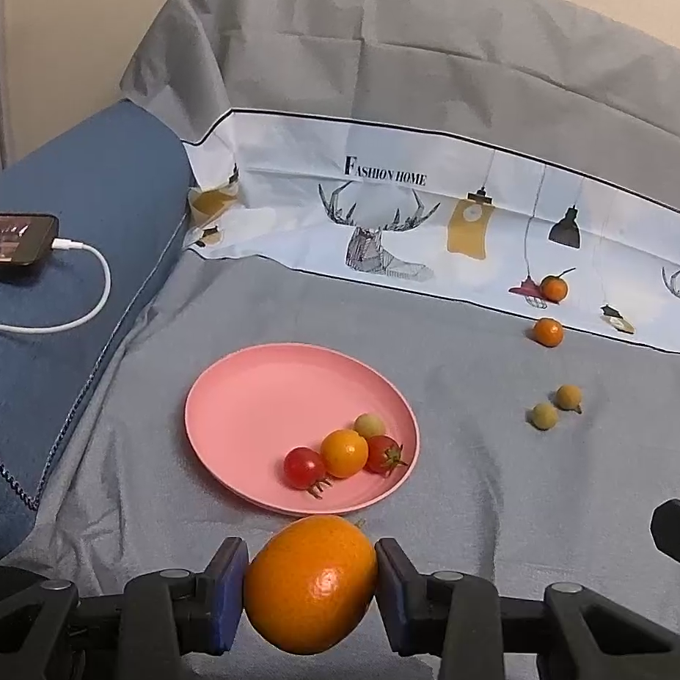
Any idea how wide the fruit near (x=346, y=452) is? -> roughly 3.7 centimetres
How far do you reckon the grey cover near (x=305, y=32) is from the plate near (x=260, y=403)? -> roughly 54.8 centimetres
